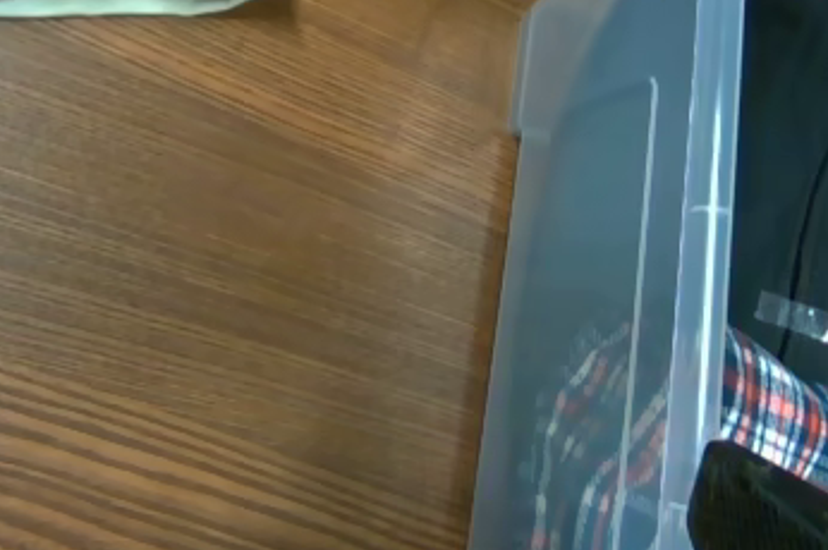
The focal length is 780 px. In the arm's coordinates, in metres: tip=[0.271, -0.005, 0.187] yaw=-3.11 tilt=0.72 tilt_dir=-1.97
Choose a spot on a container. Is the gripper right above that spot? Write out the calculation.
Container: at (704, 132)
Spot straight below the gripper: (129, 393)
Gap right in the picture ≈ 0.139 m
Gap up in the picture ≈ 0.077 m
Picture right, in the arm's axes = (cos(yaw), sin(yaw)) = (cos(-3.11), sin(-3.11)) = (-1.000, -0.032)
Picture up, in the arm's axes = (-sin(yaw), cos(yaw)) = (0.032, -1.000)
Move = gap right · picture right + gap up · picture up = 0.139 · (-1.000, -0.032) + 0.077 · (0.032, -1.000) = (-0.137, -0.081) m
Goal = tip + move = (0.271, -0.005) + (-0.137, -0.081) = (0.134, -0.086) m
Distance to move = √((-0.137)² + (-0.081)²) = 0.159 m
Lined up (within 0.02 m)? 0.159 ≥ 0.02, so no
